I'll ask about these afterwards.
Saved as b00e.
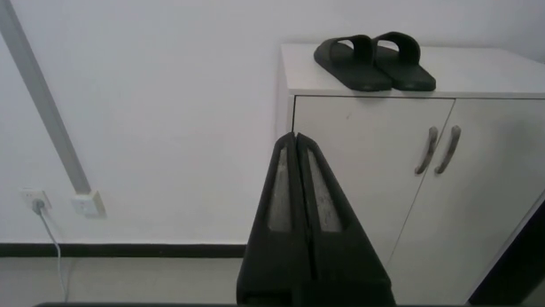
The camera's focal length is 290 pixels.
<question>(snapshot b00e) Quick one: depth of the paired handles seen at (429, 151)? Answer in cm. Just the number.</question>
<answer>45.1</answer>
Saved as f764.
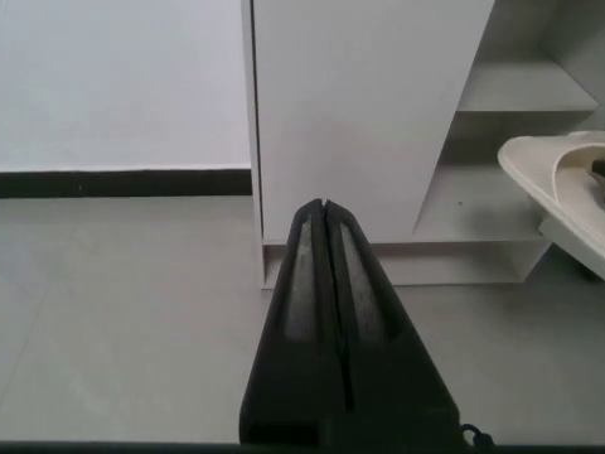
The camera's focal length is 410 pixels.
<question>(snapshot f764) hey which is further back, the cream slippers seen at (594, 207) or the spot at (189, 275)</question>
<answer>spot at (189, 275)</answer>
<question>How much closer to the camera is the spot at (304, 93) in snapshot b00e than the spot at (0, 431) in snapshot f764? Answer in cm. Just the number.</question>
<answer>17.3</answer>
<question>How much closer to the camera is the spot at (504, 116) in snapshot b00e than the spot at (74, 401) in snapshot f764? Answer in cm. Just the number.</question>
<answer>16.6</answer>
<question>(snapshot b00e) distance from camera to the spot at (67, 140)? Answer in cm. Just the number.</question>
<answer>71.8</answer>
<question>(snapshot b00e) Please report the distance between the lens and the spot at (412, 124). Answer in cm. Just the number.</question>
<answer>43.0</answer>
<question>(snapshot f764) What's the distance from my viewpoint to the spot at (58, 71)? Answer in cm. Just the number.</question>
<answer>65.7</answer>
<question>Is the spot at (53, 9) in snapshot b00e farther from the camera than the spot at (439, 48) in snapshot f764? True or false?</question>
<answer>True.</answer>
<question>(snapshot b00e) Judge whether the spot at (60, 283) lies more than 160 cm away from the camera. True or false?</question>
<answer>False.</answer>
